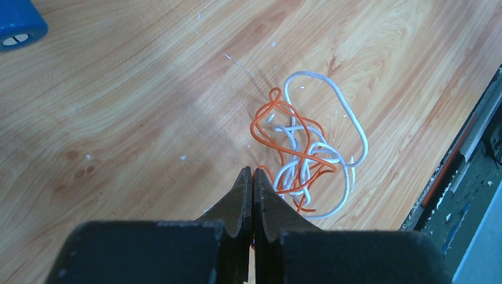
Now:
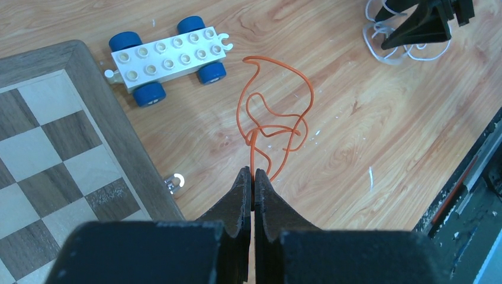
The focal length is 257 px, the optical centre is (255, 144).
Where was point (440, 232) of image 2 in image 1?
[431, 220]
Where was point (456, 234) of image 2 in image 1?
[448, 217]
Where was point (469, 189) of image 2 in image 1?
[467, 159]
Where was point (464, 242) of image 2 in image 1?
[455, 224]
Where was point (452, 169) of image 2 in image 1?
[452, 138]
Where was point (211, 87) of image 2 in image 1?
[27, 55]
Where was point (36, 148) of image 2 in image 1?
out of view
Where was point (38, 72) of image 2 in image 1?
out of view
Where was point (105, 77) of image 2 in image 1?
out of view
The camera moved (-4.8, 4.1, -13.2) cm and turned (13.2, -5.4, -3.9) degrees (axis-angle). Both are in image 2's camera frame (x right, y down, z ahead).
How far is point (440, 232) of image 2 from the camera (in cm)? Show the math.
In image 1: (431, 220)
Lens distortion: small
With the camera's turn undone = (431, 220) rotated by (-13.2, 5.4, 3.9) degrees = (484, 316)
Shift in y = 316 - 232 = 84 px
Pixels from centre = 316 - 144 = 172 px
Depth = (focal length * move down - pixels from centre * move ahead) / shift = (257 * 4.1 - 172 * (-13.2)) / 84 = (1053.7 - (-2270.4)) / 84 = 3324.1 / 84 = 39.6 cm
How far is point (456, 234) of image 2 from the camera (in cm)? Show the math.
In image 1: (448, 217)
Lens distortion: small
With the camera's turn undone = (448, 217) rotated by (-13.2, 5.4, 3.9) degrees = (506, 314)
Shift in y = 314 - 234 = 80 px
Pixels from centre = 314 - 144 = 170 px
Depth = (focal length * move down - pixels from centre * move ahead) / shift = (257 * 4.1 - 170 * (-13.2)) / 80 = (1053.7 - (-2244)) / 80 = 3297.7 / 80 = 41.2 cm
